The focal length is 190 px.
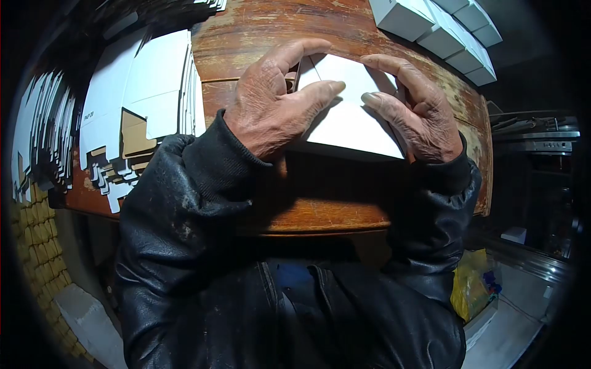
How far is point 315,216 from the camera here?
0.796 feet

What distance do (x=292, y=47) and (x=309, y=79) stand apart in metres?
0.04

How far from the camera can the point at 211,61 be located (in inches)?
8.22

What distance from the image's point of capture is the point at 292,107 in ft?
0.42

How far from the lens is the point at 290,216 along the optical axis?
237 mm

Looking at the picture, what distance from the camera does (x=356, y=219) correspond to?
25.2 cm

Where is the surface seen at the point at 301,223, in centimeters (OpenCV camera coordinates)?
(0.8, 5.2, 24.1)

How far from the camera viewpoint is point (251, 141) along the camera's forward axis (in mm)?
124

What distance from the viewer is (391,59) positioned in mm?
129

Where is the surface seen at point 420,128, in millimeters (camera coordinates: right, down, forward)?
(112, -49, 139)

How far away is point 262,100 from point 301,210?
154 mm

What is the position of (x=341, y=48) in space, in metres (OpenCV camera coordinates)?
(0.072, -0.212, 0.236)

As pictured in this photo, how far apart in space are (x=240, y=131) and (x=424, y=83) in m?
0.16

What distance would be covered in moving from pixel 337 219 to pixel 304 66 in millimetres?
190

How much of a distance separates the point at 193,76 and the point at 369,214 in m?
0.31

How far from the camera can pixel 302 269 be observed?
1.044ft

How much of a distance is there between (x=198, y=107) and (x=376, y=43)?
311mm

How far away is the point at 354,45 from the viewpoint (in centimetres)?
23.9
